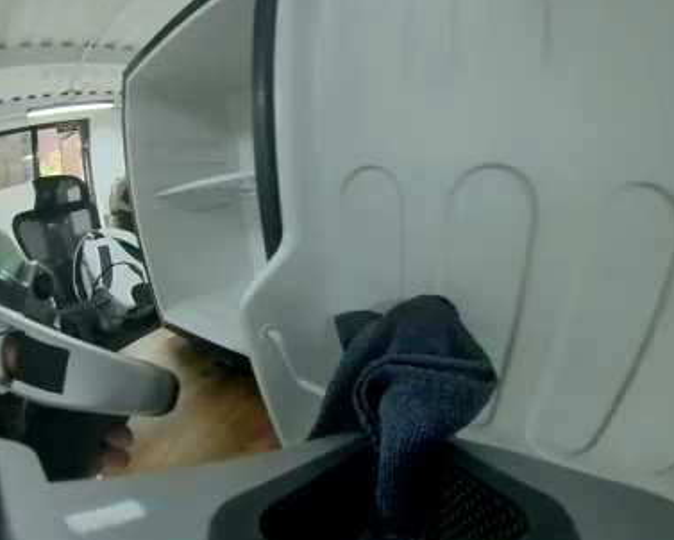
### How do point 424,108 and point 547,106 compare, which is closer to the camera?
point 547,106

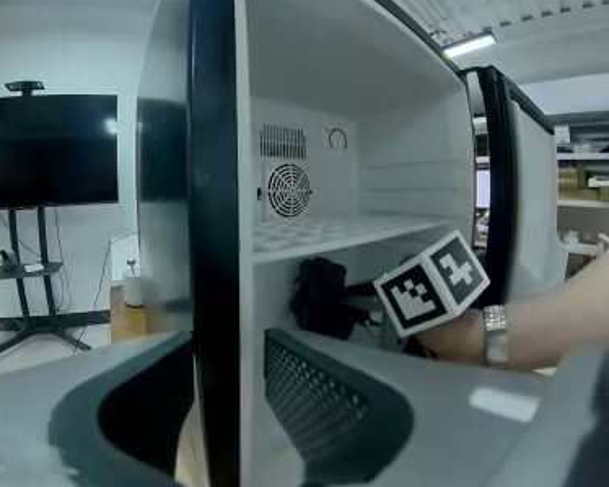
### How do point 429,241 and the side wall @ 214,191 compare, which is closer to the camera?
side wall @ 214,191

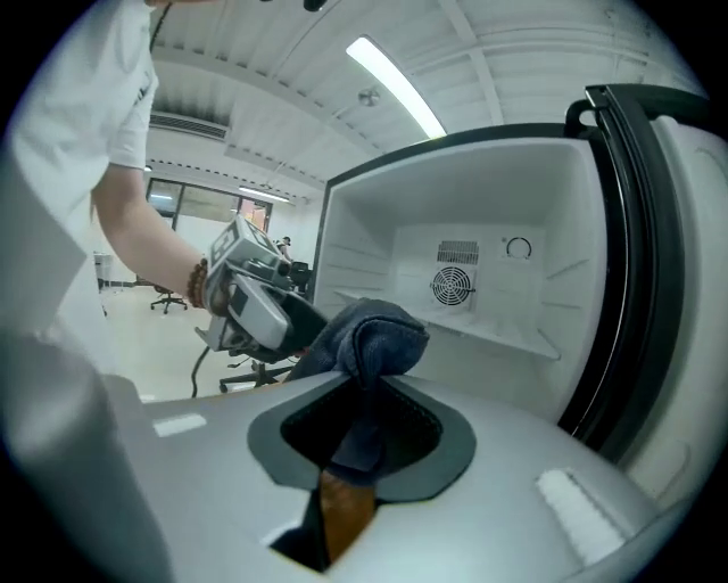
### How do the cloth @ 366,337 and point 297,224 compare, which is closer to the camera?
cloth @ 366,337

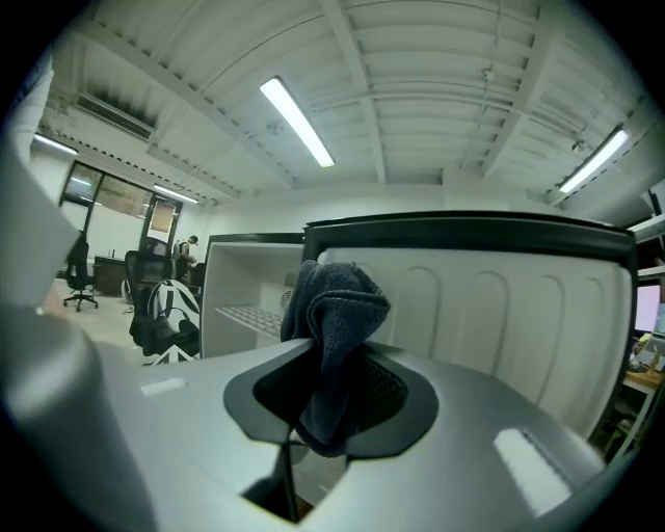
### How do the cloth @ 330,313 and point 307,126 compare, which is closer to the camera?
cloth @ 330,313

